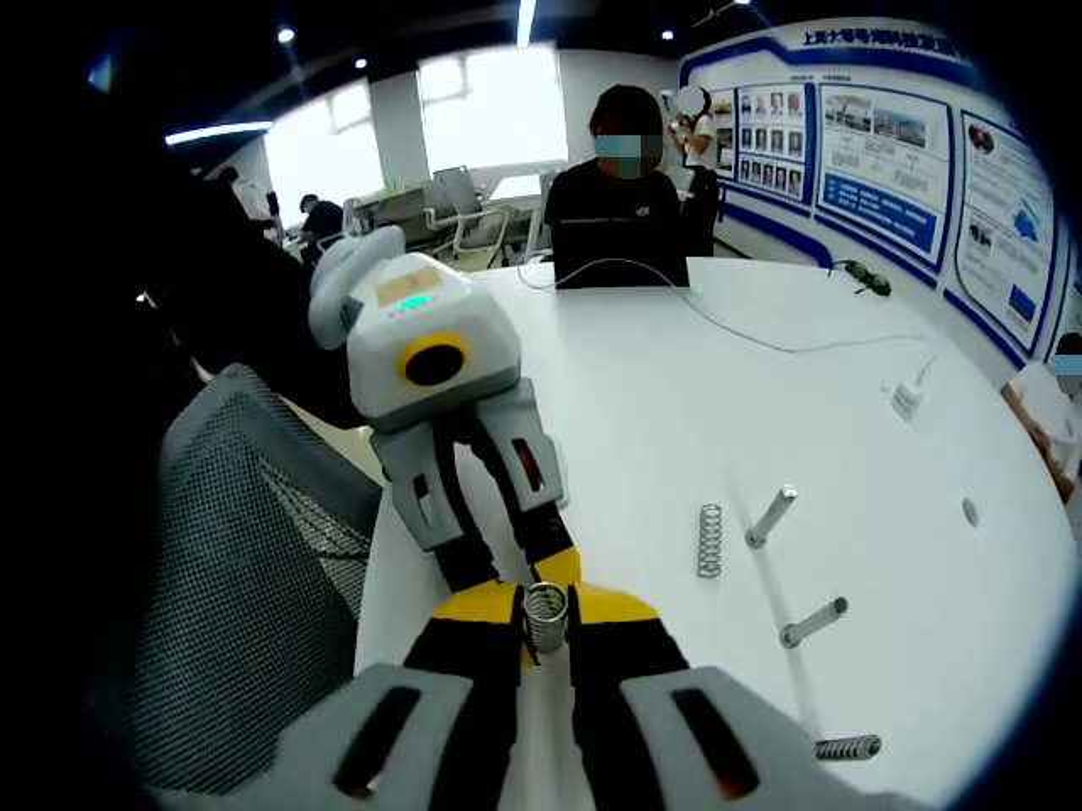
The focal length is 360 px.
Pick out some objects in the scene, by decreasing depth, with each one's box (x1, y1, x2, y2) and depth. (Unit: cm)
gray office chair: [434, 167, 511, 257], 222.3 cm
black laptop: [551, 218, 688, 289], 50.9 cm
metal peg: [746, 485, 798, 549], 20.6 cm

